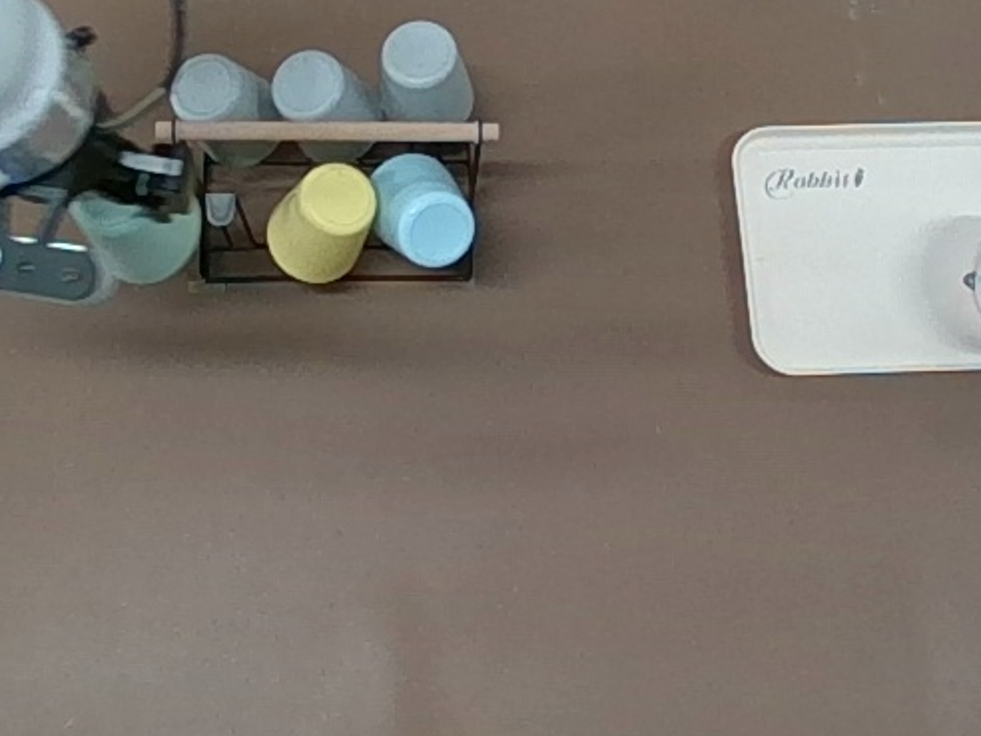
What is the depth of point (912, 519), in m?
1.041
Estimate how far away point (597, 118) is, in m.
1.155
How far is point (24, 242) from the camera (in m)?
0.645
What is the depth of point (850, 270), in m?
1.106
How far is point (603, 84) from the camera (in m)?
1.167
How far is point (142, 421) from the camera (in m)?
1.067
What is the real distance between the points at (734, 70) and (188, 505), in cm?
61.1
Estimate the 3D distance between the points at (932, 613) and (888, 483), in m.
0.103
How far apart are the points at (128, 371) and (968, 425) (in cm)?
69.2
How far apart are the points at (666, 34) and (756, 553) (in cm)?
46.3
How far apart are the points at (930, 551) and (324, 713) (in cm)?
49.4
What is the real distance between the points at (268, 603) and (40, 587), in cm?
18.0
